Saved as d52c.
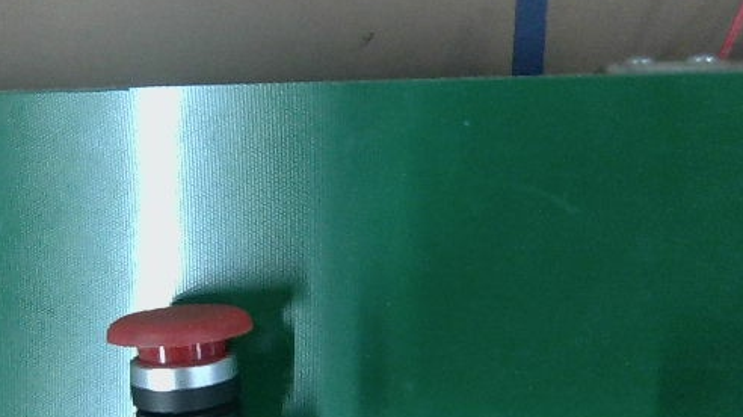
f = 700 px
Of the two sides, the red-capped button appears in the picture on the left.
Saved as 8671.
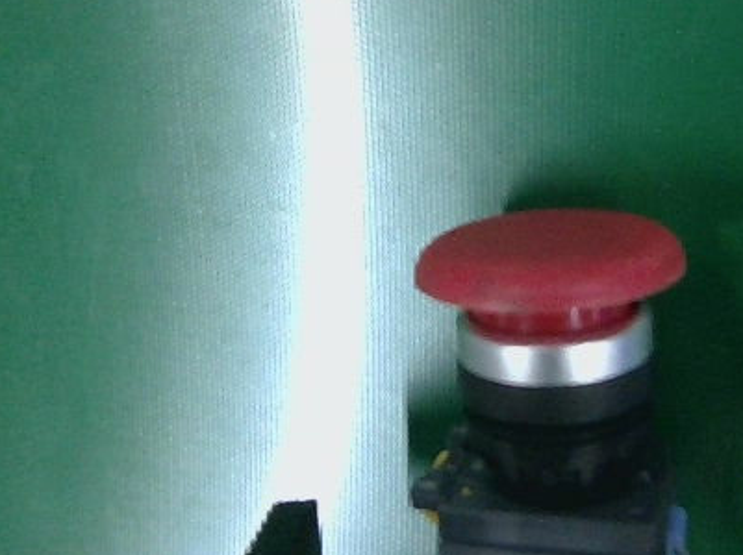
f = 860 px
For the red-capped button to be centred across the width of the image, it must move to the left.
